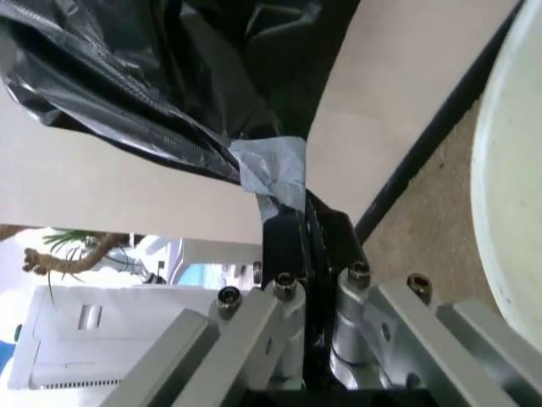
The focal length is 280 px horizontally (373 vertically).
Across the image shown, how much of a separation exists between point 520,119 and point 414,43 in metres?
0.253

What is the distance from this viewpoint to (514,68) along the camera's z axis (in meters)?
0.198

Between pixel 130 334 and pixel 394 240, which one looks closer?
pixel 394 240

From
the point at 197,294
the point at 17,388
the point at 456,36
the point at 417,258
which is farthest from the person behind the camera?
the point at 197,294

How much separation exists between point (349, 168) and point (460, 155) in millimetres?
204

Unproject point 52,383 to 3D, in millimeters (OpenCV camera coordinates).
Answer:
(-779, 483, 978)

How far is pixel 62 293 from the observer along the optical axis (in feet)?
3.595

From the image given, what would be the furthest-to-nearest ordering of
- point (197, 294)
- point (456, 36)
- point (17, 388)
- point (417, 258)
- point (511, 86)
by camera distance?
point (197, 294) > point (17, 388) > point (417, 258) > point (456, 36) > point (511, 86)

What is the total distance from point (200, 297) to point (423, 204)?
100.7 cm

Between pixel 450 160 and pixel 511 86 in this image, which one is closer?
pixel 511 86

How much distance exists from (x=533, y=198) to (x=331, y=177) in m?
0.403

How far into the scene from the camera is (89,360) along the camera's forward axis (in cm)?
104.1

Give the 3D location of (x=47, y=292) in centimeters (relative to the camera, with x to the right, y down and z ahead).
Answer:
(-87.7, 26.1, 108.0)

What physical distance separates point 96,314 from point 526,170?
132.0cm

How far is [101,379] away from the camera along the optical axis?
1.032 m

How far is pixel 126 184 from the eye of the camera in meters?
0.554

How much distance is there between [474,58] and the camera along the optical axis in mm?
443

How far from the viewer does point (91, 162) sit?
1.659 feet

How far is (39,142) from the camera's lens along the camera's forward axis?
0.465 m

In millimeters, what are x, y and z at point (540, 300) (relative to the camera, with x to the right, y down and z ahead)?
(186, 49, 186)

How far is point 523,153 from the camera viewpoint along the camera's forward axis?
208mm

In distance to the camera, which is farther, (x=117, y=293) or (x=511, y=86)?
(x=117, y=293)

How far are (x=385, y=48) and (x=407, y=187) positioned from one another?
0.975 feet
